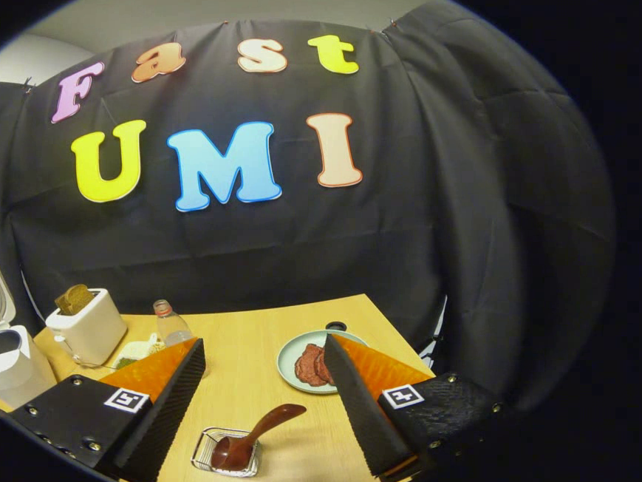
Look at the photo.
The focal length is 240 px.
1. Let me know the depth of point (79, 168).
about 47.8 cm
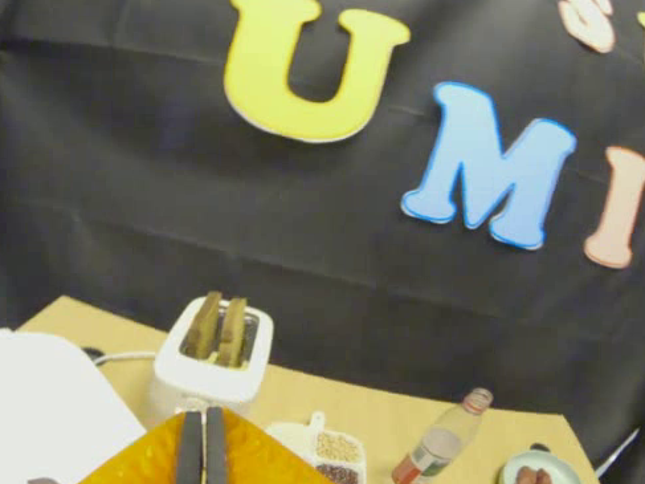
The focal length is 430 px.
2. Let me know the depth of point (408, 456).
about 54.4 cm
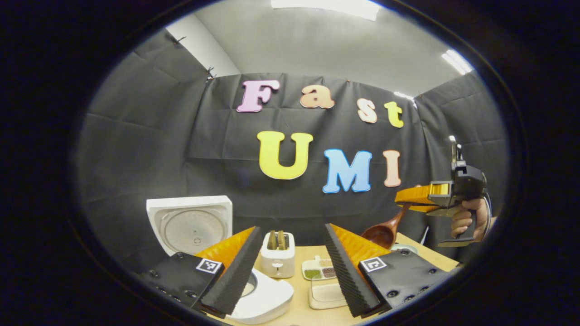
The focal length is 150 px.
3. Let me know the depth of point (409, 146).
about 89.5 cm
